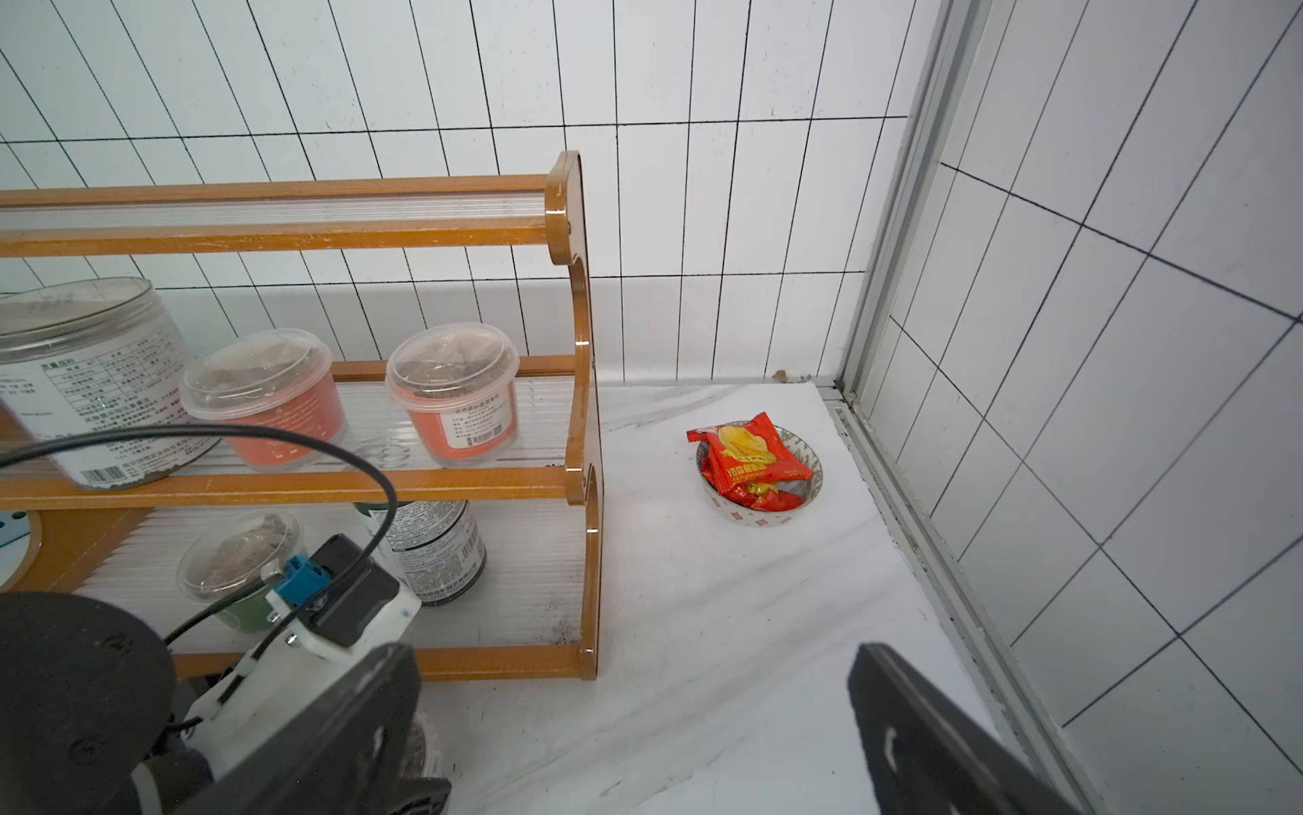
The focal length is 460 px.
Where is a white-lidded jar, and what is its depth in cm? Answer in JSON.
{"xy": [450, 371], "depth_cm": 27.3}
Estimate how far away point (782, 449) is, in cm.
46.2
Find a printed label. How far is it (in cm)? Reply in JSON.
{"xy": [477, 422], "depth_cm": 28.0}
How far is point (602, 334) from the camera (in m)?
0.633
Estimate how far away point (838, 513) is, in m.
0.468
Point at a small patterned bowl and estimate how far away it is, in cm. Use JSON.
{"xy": [744, 516], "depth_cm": 41.2}
